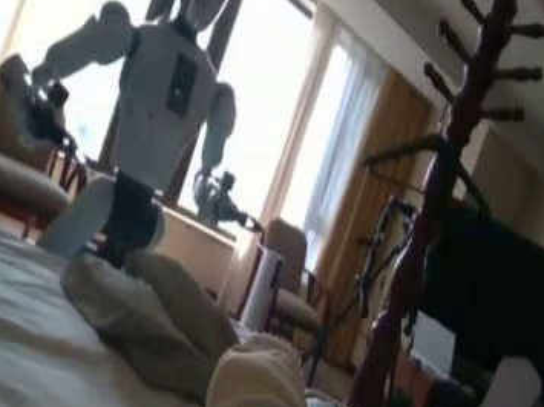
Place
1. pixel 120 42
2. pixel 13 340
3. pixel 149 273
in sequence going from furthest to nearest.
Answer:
pixel 120 42, pixel 149 273, pixel 13 340

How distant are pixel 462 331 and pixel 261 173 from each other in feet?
7.024

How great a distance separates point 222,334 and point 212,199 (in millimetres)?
551

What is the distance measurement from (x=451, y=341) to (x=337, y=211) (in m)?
1.973

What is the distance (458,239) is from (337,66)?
1.751 metres

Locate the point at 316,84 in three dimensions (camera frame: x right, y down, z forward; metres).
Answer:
(0.427, -0.848, 4.842)

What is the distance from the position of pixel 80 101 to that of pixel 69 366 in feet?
11.490

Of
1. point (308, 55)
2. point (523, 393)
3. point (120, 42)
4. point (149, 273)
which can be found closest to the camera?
point (149, 273)

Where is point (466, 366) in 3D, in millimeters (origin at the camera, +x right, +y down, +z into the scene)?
(1702, 1071, 4264)

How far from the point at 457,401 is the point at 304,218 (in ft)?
6.828

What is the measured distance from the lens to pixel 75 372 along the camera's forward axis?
831 millimetres

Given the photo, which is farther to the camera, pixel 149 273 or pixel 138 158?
pixel 138 158

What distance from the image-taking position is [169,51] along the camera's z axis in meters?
1.597

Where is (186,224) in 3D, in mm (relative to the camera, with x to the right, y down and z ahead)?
(-762, 141, 4429)

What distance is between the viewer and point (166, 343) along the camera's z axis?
996mm

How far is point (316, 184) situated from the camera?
16.501 ft

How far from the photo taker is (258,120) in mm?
4842

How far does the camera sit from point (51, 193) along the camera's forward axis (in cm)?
288.8

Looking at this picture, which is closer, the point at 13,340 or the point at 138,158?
the point at 13,340

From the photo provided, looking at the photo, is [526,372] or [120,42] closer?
[120,42]

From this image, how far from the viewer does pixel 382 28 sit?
14.033ft

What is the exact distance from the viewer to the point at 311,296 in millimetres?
4548

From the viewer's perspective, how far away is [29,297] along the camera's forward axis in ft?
3.284
